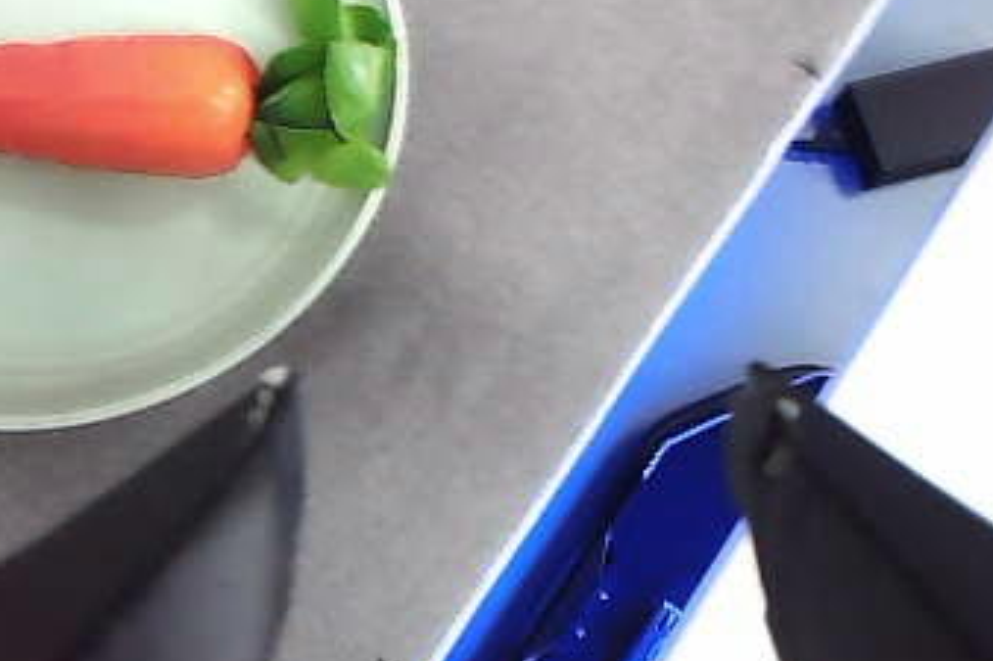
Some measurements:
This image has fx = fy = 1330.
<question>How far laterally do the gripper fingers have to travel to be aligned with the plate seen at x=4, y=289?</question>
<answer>left by 14.7 cm</answer>
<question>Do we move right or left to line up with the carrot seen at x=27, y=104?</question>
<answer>left</answer>
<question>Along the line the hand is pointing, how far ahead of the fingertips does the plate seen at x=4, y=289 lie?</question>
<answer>22.8 cm</answer>
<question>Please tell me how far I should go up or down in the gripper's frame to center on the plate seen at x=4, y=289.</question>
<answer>down by 10.1 cm</answer>
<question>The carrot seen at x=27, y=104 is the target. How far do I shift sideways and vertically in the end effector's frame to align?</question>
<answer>left by 13.7 cm, then down by 4.9 cm</answer>
